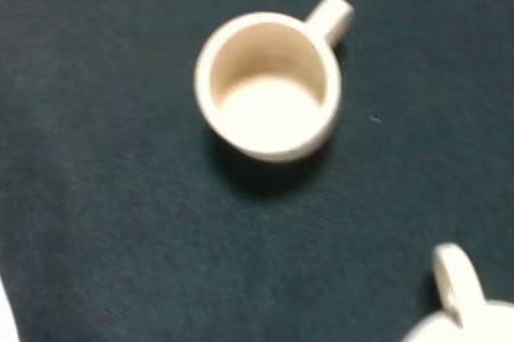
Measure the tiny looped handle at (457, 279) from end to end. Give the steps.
Physical size ≈ 3.4 cm
Edge pixels: (447, 244), (470, 325)
Size in the image = √((470 − 447)² + (325 − 244)²) = 84 px
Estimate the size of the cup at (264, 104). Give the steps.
Physical size ≈ 5.7 cm
Edge pixels: (257, 158), (278, 13)
Size in the image = √((278 − 257)² + (158 − 13)²) = 147 px
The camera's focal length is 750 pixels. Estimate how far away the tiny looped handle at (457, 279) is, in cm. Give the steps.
Depth = focal length × physical size / size in the image = 750 × 3.4 / 84 = 30.4 cm
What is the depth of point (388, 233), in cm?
33.1
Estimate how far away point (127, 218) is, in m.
0.33
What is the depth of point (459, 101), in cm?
33.5
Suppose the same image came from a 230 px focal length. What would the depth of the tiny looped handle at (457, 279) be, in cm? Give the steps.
Depth = focal length × physical size / size in the image = 230 × 3.4 / 84 = 9.3 cm
